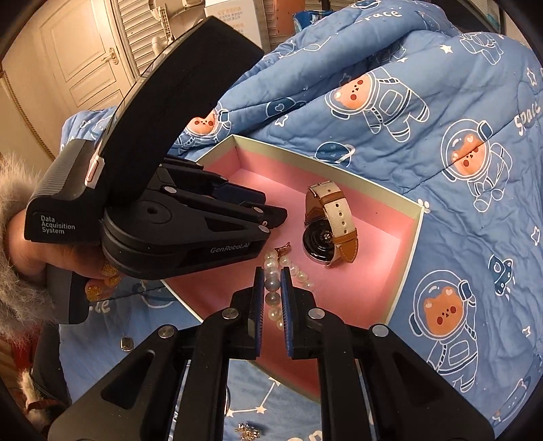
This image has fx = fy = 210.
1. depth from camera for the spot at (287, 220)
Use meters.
The spot at (287, 220) sits about 0.193 meters away.
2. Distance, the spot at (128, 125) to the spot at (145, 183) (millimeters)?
Straight line: 24 millimeters.
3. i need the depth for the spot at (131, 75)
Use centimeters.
Somewhere near 88.8 centimeters.
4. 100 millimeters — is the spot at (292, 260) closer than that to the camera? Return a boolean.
False
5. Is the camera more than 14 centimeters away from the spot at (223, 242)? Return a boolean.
False
